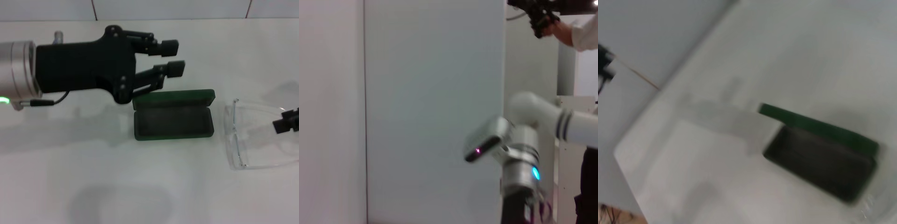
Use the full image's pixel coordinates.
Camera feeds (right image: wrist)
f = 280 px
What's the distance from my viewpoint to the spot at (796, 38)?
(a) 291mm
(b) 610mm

b

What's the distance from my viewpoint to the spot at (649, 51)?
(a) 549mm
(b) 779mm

b

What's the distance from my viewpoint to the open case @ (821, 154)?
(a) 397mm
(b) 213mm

a

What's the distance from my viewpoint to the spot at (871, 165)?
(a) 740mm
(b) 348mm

b

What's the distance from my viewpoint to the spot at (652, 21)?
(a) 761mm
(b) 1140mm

a

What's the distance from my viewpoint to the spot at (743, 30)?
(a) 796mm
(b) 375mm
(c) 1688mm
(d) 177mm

a

